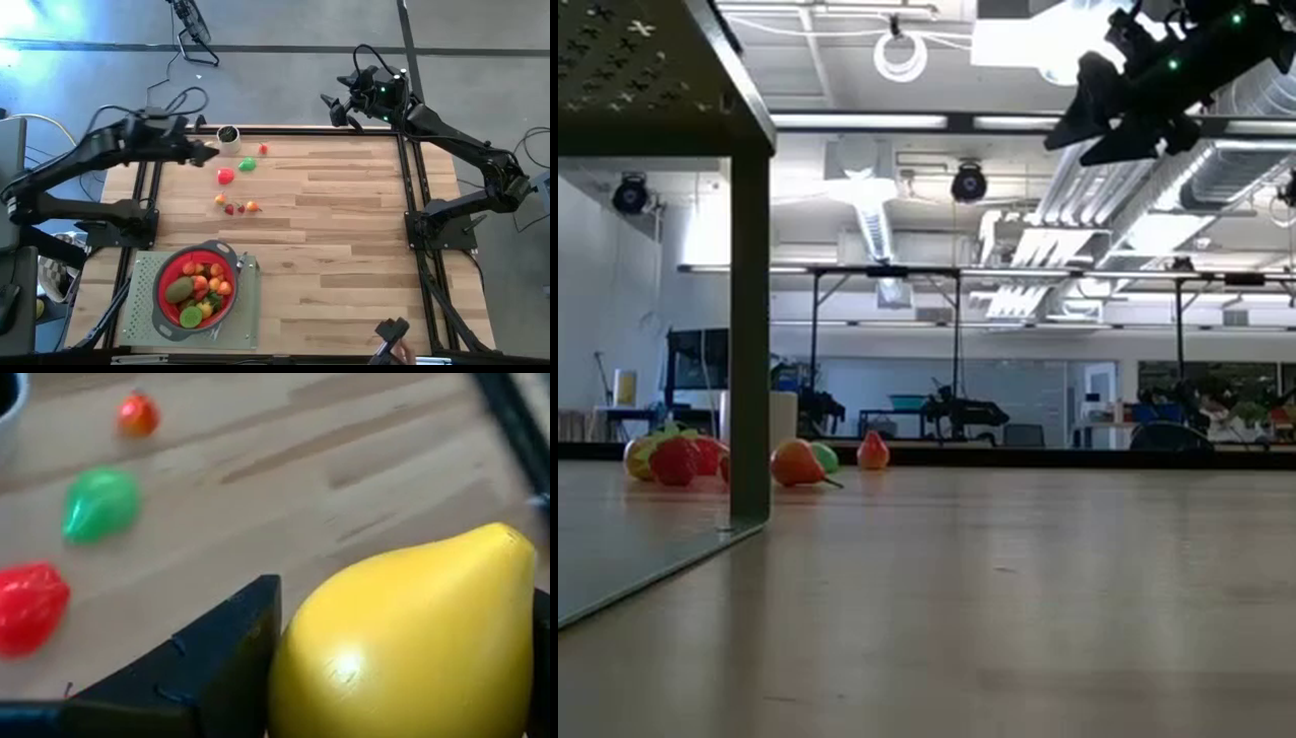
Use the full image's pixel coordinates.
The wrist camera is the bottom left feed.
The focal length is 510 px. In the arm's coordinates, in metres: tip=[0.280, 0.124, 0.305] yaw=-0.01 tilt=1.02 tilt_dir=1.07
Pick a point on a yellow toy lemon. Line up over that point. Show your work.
Yellow toy lemon: pixel (401, 657)
Where the gripper would land: (384, 606)
Error right in the image ≈ -0.018 m (as if seen from straight overhead; perspective puts the point's pixel right of the landing spot)
Error up in the image ≈ -0.017 m
Image right, in the arm's axes = (cos(yaw), sin(yaw)) = (cos(-0.01), sin(-0.01)) = (1.000, -0.010)
Image up, in the arm's axes = (-sin(yaw), cos(yaw)) = (0.010, 1.000)
Move = error right * image right + error up * image up = -0.018 * (1.000, -0.010) + (-0.017) * (0.010, 1.000) = (-0.018, -0.017) m
New position = tip + move = (0.280, 0.124) + (-0.018, -0.017) = (0.262, 0.107) m
Length of the move = sqrt((-0.018)^2 + (-0.017)^2) = 0.025 m
Lined up to begin with (within 0.02 m)? 0.025 >= 0.02, so no
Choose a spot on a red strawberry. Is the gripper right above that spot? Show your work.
Red strawberry: pixel (14, 605)
Where the gripper would land: (384, 606)
Error right in the image ≈ -0.054 m
Error up in the image ≈ 0.062 m
Image right, in the arm's axes = (cos(yaw), sin(yaw)) = (cos(-0.01), sin(-0.01)) = (1.000, -0.010)
Image up, in the arm's axes = (-sin(yaw), cos(yaw)) = (0.010, 1.000)
Move = error right * image right + error up * image up = -0.054 * (1.000, -0.010) + 0.062 * (0.010, 1.000) = (-0.053, 0.063) m
New position = tip + move = (0.280, 0.124) + (-0.053, 0.063) = (0.227, 0.187) m
Length of the move = sqrt((-0.053)^2 + 0.063^2) = 0.082 m
Lined up (within 0.02 m)? 0.082 >= 0.02, so no
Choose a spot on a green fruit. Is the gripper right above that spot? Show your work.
Green fruit: pixel (100, 502)
Where the gripper would land: (384, 606)
Error right in the image ≈ -0.021 m
Error up in the image ≈ 0.146 m
Image right, in the arm's axes = (cos(yaw), sin(yaw)) = (cos(-0.01), sin(-0.01)) = (1.000, -0.010)
Image up, in the arm's axes = (-sin(yaw), cos(yaw)) = (0.010, 1.000)
Move = error right * image right + error up * image up = -0.021 * (1.000, -0.010) + 0.146 * (0.010, 1.000) = (-0.020, 0.146) m
New position = tip + move = (0.280, 0.124) + (-0.020, 0.146) = (0.260, 0.270) m
Length of the move = sqrt((-0.020)^2 + 0.146^2) = 0.147 m
Lined up (within 0.02 m)? 0.147 >= 0.02, so no
